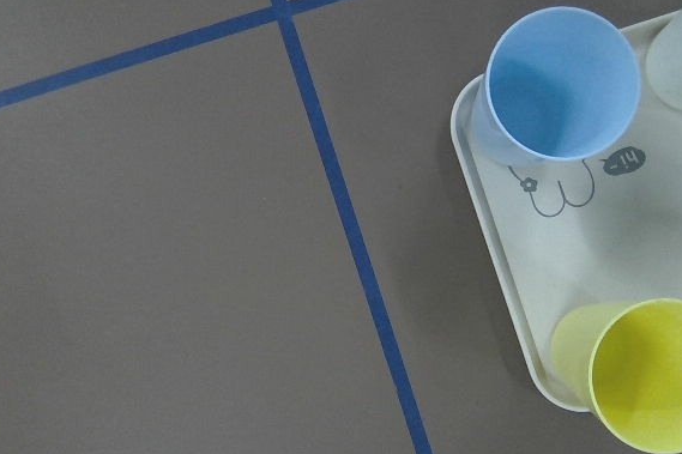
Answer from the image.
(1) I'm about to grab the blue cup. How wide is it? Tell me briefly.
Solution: Close to 8.0 cm.
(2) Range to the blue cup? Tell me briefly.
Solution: Roughly 33.7 cm from the viewpoint.
